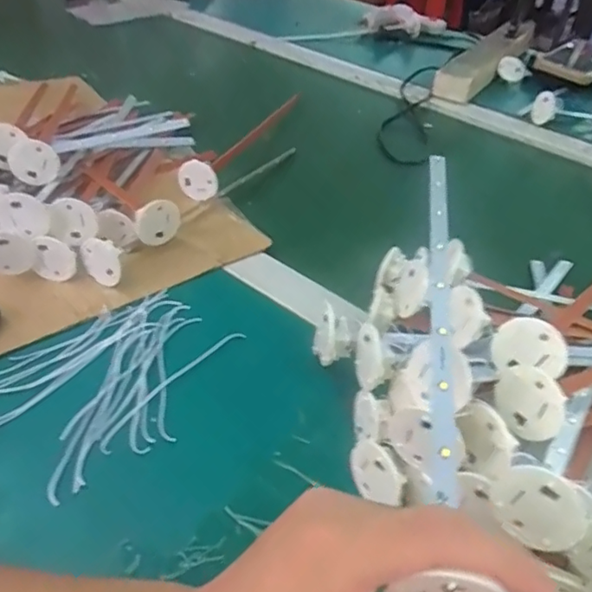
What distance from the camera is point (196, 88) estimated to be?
0.945 metres

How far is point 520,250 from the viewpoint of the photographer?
1.956 ft

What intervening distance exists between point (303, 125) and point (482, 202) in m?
0.239

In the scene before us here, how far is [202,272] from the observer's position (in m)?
0.463

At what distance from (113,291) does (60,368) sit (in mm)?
81

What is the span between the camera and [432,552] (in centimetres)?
17.0

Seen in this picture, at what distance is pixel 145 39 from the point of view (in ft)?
3.431

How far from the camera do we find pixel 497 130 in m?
0.711

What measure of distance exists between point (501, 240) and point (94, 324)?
1.363 ft

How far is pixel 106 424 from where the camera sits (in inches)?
13.78

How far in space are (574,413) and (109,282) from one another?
0.335 meters

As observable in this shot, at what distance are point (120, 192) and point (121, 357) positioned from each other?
20.6cm

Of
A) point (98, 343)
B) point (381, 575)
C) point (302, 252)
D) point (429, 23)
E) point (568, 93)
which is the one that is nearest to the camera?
point (381, 575)

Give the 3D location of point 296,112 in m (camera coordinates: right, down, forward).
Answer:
(0.001, -0.236, 0.731)

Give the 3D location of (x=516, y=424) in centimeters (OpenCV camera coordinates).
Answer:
(11.6, 6.8, 30.0)

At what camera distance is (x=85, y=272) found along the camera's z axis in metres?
0.446

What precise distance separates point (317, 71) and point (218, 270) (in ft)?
1.565

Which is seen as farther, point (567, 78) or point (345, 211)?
point (567, 78)

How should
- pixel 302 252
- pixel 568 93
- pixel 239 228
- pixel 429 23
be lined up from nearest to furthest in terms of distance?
1. pixel 239 228
2. pixel 302 252
3. pixel 568 93
4. pixel 429 23

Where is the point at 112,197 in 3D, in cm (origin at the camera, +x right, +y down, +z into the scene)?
(-16.9, -9.1, 52.3)

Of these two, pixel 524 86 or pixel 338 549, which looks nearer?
pixel 338 549

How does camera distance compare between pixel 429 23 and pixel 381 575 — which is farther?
pixel 429 23

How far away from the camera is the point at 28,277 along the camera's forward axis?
0.443 metres
